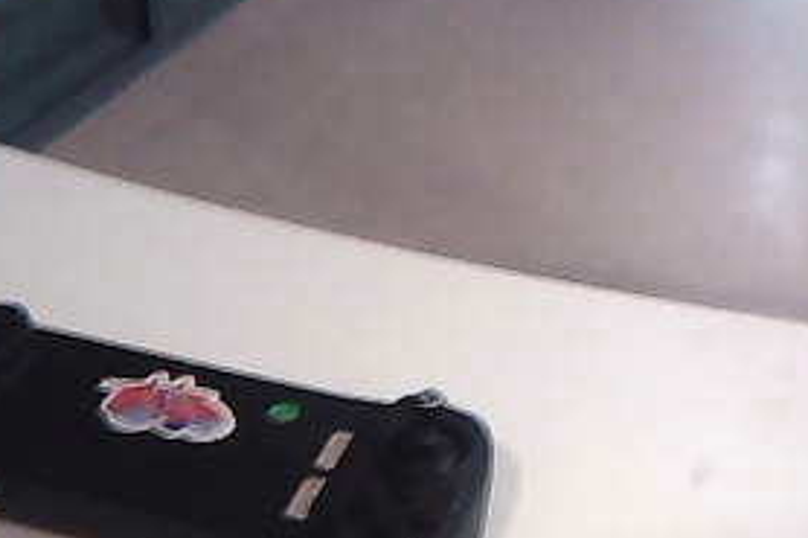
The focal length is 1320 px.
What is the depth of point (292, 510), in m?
0.406
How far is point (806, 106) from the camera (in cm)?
249.9
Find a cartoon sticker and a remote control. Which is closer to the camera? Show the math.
Cartoon sticker: pixel (175, 408), depth ≈ 44.3 cm
Remote control: pixel (344, 501), depth ≈ 39.4 cm
Comparison: 39.4 < 44.3
Answer: remote control
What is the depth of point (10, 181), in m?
0.617
